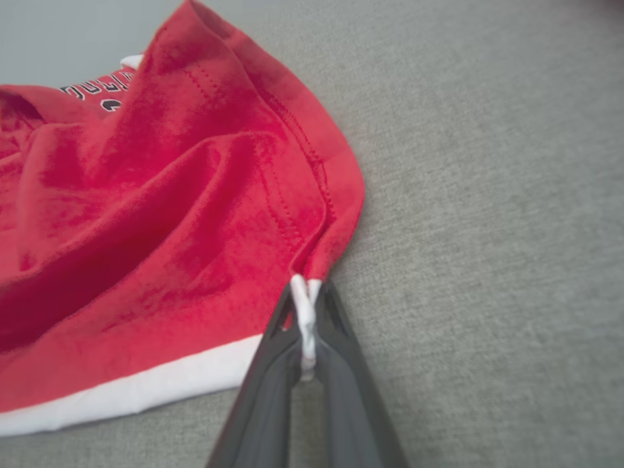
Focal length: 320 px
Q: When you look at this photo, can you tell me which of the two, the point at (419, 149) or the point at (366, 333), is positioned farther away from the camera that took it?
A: point at (419, 149)
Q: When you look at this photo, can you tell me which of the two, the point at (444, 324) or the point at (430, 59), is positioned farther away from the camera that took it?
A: point at (430, 59)
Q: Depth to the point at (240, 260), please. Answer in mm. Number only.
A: 109
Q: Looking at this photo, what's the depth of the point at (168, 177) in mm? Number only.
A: 114
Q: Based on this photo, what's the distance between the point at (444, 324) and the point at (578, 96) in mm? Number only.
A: 80
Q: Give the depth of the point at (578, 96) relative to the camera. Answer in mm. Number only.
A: 96
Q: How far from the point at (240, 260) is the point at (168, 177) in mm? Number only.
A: 40
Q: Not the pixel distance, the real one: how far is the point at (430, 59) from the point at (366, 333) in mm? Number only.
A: 111
